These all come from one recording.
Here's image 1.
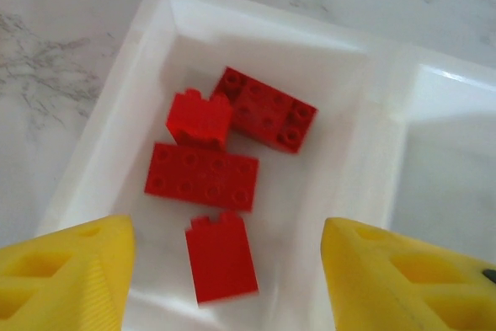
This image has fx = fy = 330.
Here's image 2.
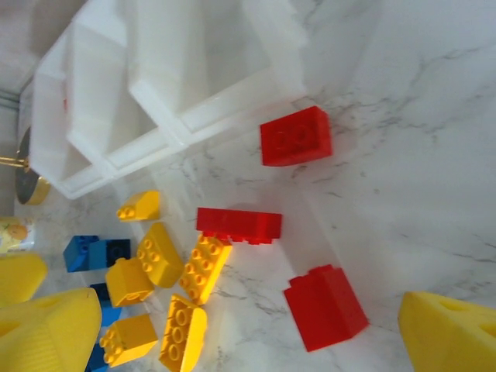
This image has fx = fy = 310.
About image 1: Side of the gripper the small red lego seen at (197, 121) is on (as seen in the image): left
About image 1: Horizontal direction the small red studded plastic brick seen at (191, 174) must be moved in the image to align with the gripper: right.
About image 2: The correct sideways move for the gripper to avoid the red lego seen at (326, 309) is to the left.
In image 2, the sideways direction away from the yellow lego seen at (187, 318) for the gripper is right.
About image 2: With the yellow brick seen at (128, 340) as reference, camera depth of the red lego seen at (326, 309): closer.
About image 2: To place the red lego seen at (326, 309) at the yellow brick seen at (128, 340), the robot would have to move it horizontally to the left in the image.
